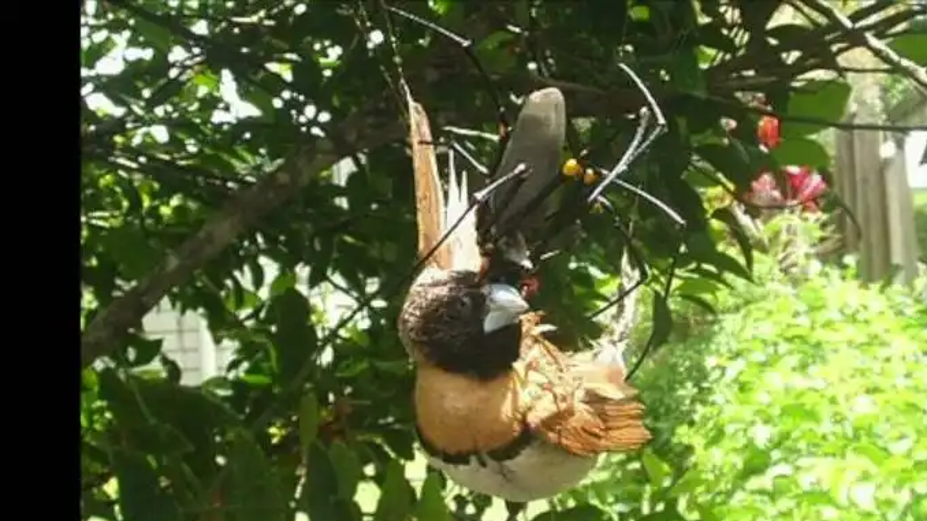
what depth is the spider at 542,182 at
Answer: 17.0 inches
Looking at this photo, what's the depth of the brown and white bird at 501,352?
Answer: 16.4 inches
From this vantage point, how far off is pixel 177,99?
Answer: 20.7 inches
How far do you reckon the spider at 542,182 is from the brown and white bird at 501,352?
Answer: 1.7 inches
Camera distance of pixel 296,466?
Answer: 20.2 inches
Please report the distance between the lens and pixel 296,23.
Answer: 19.8 inches
